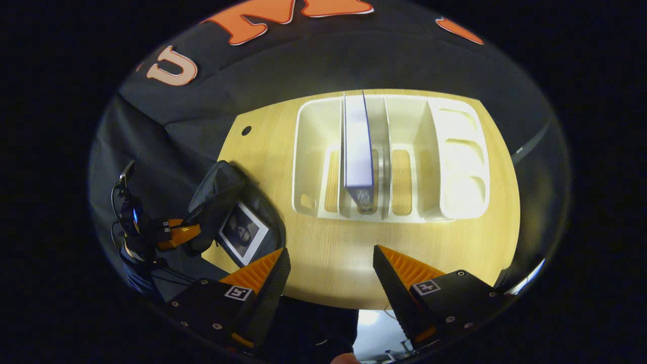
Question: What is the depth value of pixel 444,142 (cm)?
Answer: around 20.0 cm

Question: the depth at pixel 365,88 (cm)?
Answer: around 45.4 cm

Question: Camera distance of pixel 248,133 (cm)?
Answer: around 60.5 cm

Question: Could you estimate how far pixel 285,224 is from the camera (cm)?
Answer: around 42.6 cm

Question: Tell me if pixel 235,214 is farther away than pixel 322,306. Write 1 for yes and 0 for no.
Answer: 1

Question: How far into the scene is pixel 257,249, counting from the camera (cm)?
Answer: around 37.7 cm

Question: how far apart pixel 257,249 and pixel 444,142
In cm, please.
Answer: around 49.1 cm

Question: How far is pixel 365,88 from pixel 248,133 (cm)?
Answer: around 50.7 cm

